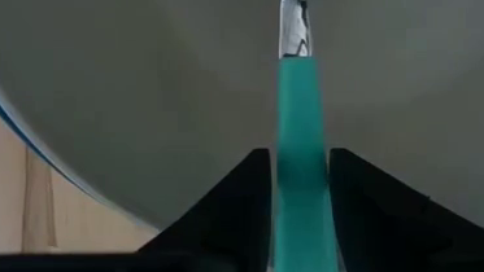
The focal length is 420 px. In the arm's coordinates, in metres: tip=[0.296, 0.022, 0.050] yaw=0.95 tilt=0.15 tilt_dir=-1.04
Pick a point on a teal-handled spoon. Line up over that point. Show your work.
Teal-handled spoon: at (297, 109)
Where the gripper would land: (303, 173)
Offset right in the image ≈ -0.003 m
Offset up in the image ≈ 0.019 m
Image right, in the arm's axes = (cos(yaw), sin(yaw)) = (cos(0.95), sin(0.95)) = (0.582, 0.813)
Image up, in the arm's axes = (-sin(yaw), cos(yaw)) = (-0.813, 0.582)
Move = offset right * image right + offset up * image up = -0.003 * (0.582, 0.813) + 0.019 * (-0.813, 0.582) = (-0.017, 0.009) m
Target = tip + move = (0.296, 0.022) + (-0.017, 0.009) = (0.279, 0.031) m
Distance to move = sqrt((-0.017)^2 + 0.009^2) = 0.019 m
Lined up already (within 0.02 m)? 0.019 < 0.02, so yes
